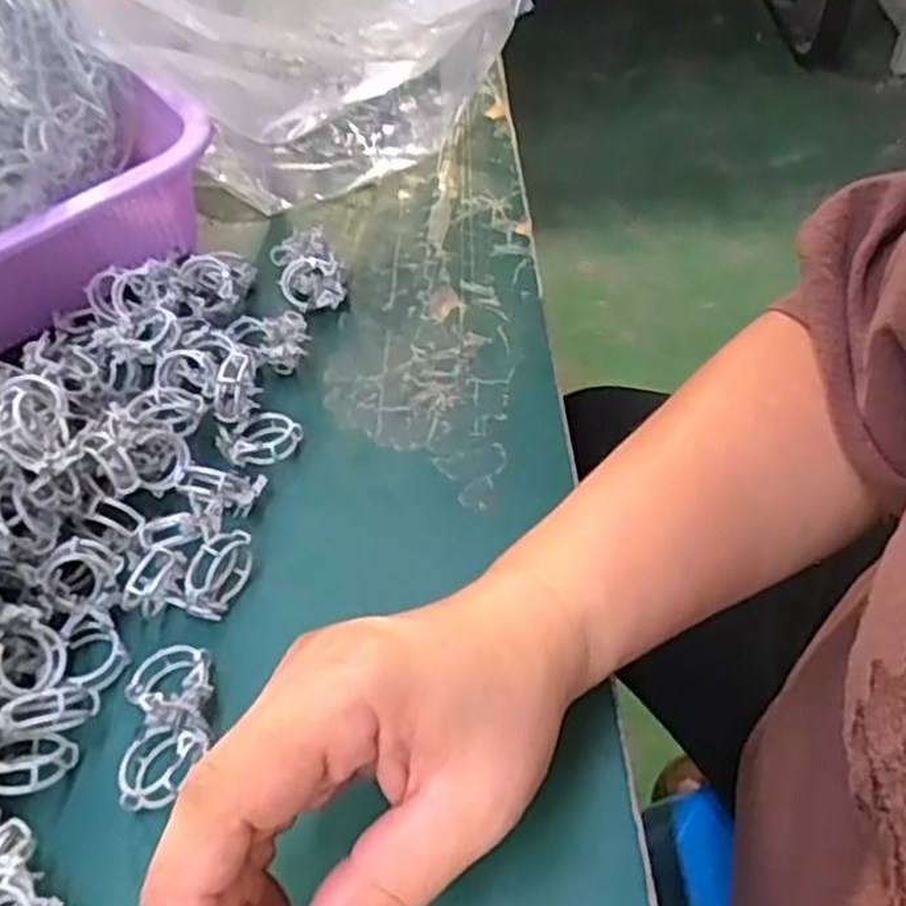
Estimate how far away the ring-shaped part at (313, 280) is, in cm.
40.3
